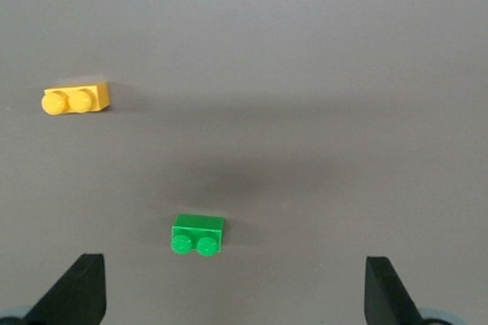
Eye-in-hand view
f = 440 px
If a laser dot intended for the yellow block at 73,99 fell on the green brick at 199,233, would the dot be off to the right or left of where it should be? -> Right.
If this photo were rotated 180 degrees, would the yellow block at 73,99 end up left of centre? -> No.
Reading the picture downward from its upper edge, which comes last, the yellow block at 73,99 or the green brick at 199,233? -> The green brick.
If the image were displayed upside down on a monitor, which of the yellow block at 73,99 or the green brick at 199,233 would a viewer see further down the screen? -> The yellow block.
